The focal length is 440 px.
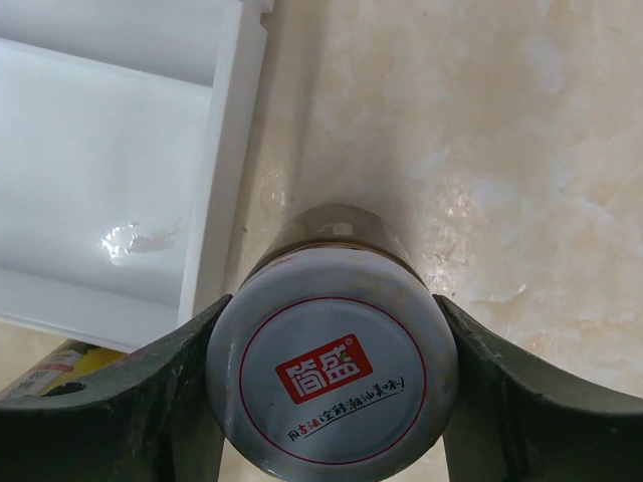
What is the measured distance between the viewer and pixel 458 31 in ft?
0.58

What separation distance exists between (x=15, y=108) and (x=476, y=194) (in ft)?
0.68

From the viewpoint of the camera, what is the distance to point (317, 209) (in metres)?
0.19

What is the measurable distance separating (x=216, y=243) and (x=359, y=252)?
3.74 inches

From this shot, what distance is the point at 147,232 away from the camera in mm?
206

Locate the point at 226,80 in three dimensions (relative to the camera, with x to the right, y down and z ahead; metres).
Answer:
(-0.032, -0.054, 0.149)

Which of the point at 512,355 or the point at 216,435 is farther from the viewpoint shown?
the point at 216,435

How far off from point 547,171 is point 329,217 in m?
0.10

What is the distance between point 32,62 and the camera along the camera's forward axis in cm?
19.3

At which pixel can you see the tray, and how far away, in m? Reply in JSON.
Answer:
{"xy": [74, 181], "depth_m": 0.204}

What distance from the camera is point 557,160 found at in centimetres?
18.5

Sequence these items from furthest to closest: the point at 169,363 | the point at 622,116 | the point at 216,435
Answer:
the point at 622,116
the point at 216,435
the point at 169,363

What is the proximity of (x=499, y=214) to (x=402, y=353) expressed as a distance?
0.393 feet

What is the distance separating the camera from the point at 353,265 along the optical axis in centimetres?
9.7

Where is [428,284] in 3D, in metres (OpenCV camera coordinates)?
(0.051, 0.021, 0.202)

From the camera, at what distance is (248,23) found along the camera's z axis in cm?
15.6

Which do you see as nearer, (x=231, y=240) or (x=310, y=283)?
(x=310, y=283)

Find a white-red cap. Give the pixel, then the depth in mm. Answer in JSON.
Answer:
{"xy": [330, 386], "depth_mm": 99}

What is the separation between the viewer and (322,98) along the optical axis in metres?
0.19
